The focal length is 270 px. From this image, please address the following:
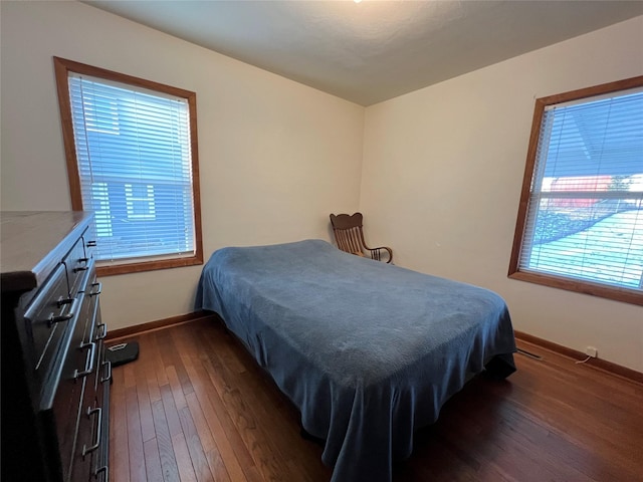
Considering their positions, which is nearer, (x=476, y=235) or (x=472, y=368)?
(x=472, y=368)

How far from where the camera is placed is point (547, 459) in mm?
1302

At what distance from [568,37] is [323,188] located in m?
2.42

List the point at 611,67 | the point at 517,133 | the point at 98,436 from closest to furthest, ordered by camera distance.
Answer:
the point at 98,436 < the point at 611,67 < the point at 517,133

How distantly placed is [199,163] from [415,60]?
2.13m

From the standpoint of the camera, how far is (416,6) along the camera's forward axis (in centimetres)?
171

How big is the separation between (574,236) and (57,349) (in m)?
3.09

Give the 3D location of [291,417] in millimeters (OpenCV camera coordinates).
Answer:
(-167, 995, 1501)

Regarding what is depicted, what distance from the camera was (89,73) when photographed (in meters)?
1.86

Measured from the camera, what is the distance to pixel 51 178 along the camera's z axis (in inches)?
71.4

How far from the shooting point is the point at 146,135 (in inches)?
84.4

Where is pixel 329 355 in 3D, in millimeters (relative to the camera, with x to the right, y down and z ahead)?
(31, 479, 1107)

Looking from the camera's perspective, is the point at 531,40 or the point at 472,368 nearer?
the point at 472,368

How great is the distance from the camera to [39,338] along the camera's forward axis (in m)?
0.54

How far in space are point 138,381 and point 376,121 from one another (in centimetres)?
357

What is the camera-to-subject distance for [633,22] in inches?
69.2

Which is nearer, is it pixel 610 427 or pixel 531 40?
pixel 610 427

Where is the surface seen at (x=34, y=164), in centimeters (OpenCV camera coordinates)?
(-189, -51, 175)

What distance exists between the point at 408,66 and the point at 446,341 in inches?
95.7

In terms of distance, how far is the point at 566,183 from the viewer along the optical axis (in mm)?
2156

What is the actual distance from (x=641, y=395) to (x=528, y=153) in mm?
1875

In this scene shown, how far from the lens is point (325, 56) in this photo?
2.34 metres

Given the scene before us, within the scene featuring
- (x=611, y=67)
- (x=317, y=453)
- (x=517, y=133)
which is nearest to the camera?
(x=317, y=453)
